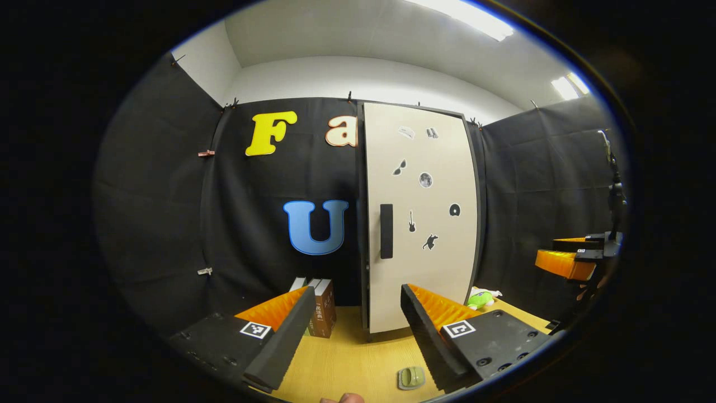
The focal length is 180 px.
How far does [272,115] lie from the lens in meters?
0.814

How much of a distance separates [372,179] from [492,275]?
56.48 inches

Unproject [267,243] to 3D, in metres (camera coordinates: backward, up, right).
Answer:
(-0.807, -0.218, -0.456)

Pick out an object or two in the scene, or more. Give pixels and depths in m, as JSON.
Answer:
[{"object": "green plush", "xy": [481, 299], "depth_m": 0.616}]

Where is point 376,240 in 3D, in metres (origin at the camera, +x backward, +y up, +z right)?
(-0.465, -0.106, 0.052)

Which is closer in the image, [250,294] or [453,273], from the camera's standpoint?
[453,273]

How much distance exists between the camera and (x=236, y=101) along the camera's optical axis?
0.787 meters

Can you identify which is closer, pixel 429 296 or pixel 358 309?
pixel 429 296

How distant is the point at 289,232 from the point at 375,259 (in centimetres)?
54.5

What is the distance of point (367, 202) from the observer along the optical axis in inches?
18.55

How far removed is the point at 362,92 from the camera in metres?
0.962

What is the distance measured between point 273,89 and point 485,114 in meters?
1.779

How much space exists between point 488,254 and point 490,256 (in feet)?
0.094

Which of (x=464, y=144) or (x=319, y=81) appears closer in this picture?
(x=464, y=144)

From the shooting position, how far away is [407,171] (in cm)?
48.2

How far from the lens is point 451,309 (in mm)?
93

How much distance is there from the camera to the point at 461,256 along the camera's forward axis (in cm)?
49.7

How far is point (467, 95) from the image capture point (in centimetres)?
105.4
